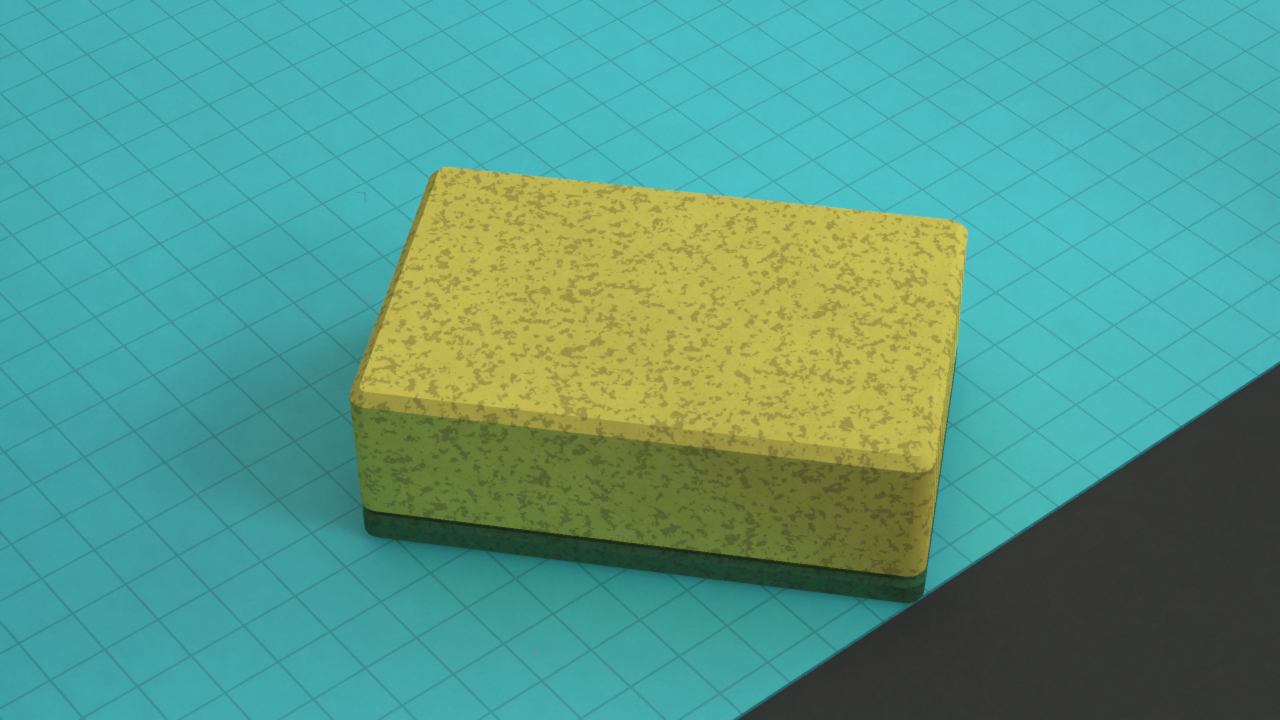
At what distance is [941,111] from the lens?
0.593 m

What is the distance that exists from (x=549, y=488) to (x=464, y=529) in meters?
0.021

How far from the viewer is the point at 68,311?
550 mm

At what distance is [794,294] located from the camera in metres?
0.496

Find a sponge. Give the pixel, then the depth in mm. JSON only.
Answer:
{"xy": [664, 383], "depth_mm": 480}

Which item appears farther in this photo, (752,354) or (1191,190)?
(1191,190)

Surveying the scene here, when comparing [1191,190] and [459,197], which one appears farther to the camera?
[1191,190]

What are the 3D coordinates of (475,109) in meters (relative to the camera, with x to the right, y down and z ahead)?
(-0.036, -0.055, 0.596)

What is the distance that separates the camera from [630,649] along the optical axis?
1.583 feet

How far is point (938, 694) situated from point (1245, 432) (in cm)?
9.0

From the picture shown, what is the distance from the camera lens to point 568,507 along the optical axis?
0.487m

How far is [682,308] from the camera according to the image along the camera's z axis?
49.4cm

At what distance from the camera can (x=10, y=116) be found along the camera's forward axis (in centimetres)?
59.6

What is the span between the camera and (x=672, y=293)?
1.630 ft

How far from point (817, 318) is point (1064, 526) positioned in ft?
0.201

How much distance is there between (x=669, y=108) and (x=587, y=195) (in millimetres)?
83

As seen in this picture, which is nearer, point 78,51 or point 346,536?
point 346,536

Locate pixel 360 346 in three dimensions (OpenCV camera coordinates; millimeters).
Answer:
(-55, -3, 541)
